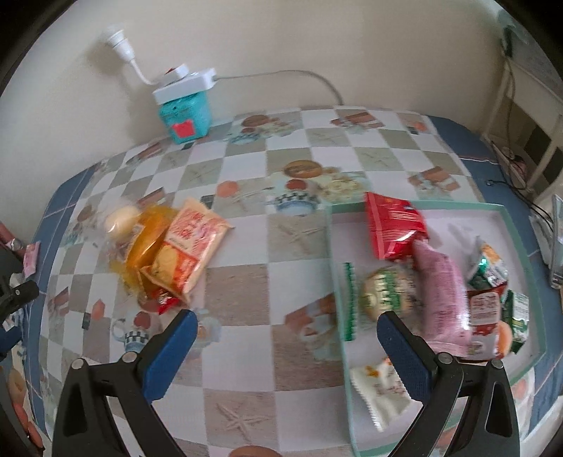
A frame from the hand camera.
Ranking pixel (151, 176) and the red bag at (392, 229) by distance from the camera, which comes out farther? Pixel (151, 176)
how much behind pixel (165, 399) is pixel (315, 113)
Measure in metres. 0.204 metres
What's the depth to the yellow bag at (148, 243) (metres)? 0.198 metres
Give the depth of the orange packet at (188, 243) relative to the camera. Measure in metres. 0.199 metres
Which one's further back, pixel (251, 77) or pixel (400, 330)? Pixel (251, 77)
Which has more distance from the camera: pixel (151, 199) or pixel (375, 372)? Pixel (151, 199)
how far away is the red bag at (392, 229) from the yellow bag at (148, 243)
Measure in metres. 0.242 metres
